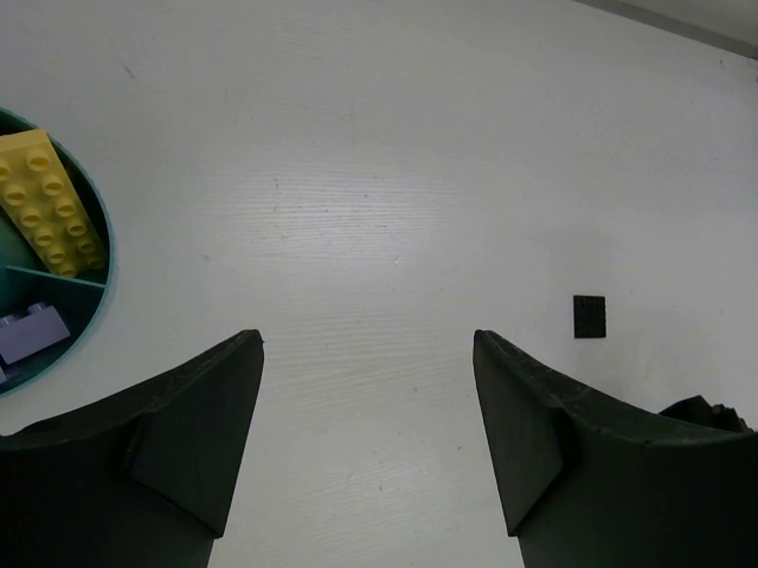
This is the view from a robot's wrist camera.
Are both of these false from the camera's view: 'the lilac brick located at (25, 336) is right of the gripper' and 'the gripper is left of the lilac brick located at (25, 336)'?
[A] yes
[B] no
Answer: [A]
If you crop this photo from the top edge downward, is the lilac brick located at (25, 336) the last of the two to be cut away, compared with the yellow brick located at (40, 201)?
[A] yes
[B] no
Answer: [A]
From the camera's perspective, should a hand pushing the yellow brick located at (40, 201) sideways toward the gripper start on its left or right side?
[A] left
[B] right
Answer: [A]
